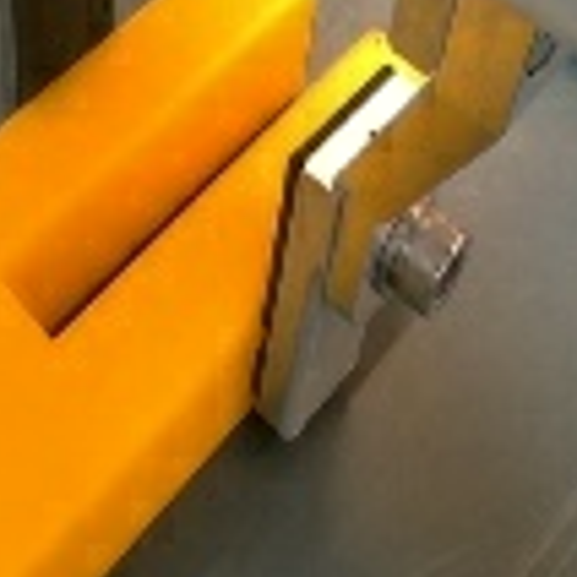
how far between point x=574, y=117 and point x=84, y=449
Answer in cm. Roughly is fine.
Close to 12 centimeters.
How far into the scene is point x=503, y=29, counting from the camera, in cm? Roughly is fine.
Approximately 10 centimeters.
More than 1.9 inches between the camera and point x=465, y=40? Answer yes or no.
Yes.
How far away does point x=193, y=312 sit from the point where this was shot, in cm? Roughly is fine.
It's roughly 12 centimeters from the lens.
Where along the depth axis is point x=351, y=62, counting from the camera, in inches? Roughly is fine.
Point x=351, y=62 sits about 6 inches away.
